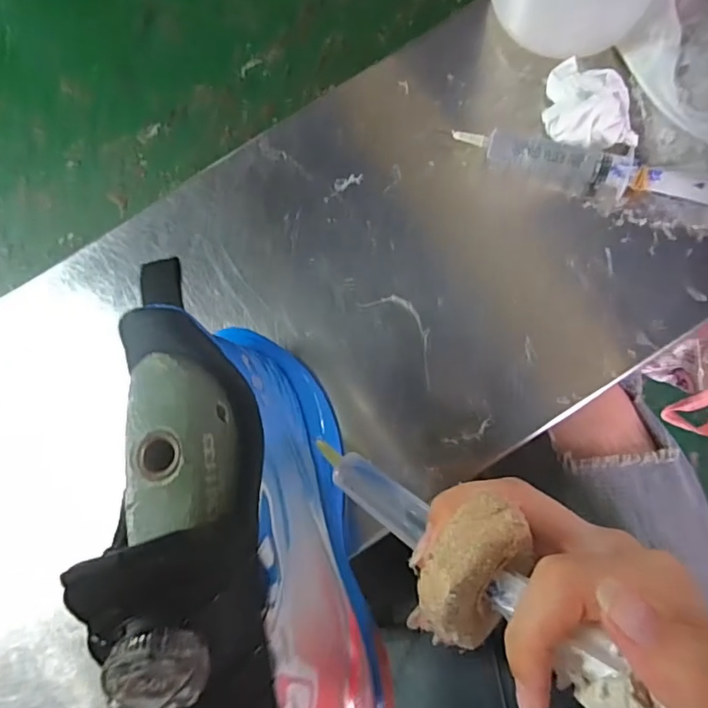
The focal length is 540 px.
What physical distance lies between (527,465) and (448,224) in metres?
0.167

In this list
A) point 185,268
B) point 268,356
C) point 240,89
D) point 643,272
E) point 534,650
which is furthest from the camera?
point 240,89

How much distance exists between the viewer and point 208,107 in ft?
1.225

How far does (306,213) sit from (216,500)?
0.184 m

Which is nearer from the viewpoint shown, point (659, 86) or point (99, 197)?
point (659, 86)

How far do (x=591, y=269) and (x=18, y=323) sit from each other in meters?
0.337

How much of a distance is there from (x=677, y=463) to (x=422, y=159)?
0.838ft

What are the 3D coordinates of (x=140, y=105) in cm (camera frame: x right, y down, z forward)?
(-14.7, -17.2, 38.2)

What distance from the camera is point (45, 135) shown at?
38.9 cm

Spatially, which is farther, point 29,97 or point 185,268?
point 29,97

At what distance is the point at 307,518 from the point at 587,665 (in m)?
0.117

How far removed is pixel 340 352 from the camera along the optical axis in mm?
304

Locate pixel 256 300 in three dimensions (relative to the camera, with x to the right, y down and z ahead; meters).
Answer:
(-0.056, -0.031, 0.315)

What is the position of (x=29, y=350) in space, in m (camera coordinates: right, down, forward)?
(-0.194, -0.002, 0.337)

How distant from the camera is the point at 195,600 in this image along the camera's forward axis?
17.0 cm

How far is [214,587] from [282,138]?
0.843 feet

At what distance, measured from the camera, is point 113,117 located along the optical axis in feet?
1.259

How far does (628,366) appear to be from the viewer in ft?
0.913

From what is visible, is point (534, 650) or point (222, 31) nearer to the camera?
point (534, 650)

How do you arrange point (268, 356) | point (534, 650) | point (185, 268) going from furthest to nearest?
point (185, 268)
point (268, 356)
point (534, 650)

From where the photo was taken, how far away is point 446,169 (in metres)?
0.310

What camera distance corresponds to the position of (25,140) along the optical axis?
0.390 meters

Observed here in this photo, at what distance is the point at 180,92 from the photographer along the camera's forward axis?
0.379 meters
